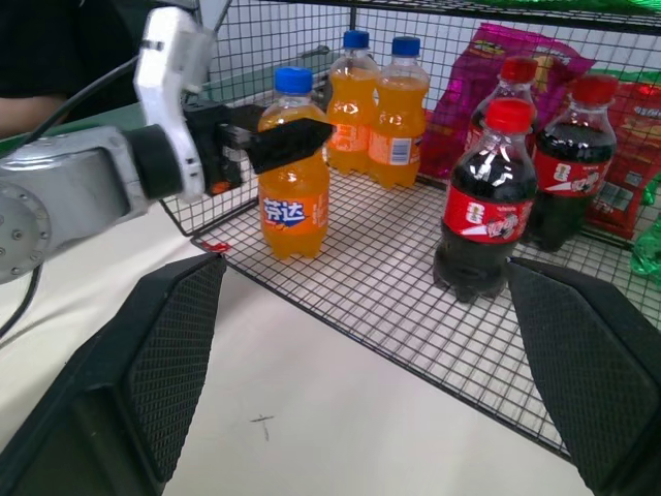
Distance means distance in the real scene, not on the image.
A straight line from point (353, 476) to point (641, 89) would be 42.4 centimetres long.
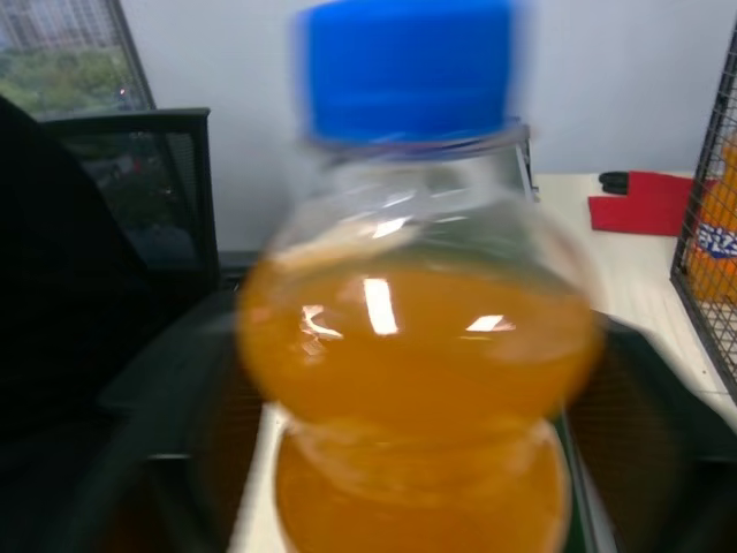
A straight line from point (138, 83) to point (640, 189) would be 82.5 centimetres long.
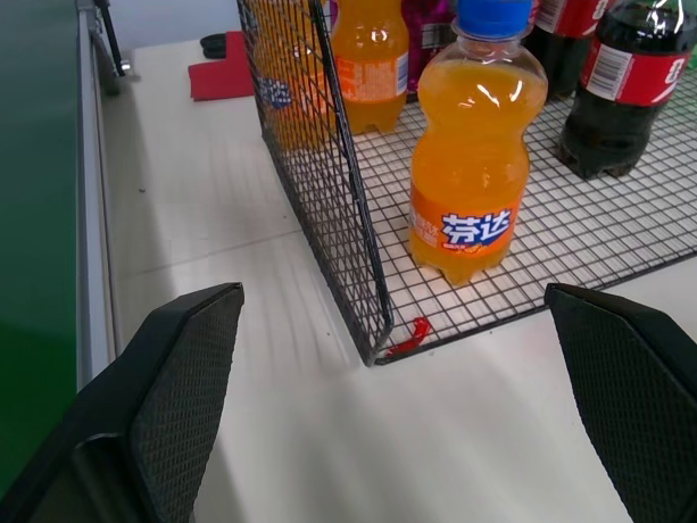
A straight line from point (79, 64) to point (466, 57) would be 32.5 centimetres long.
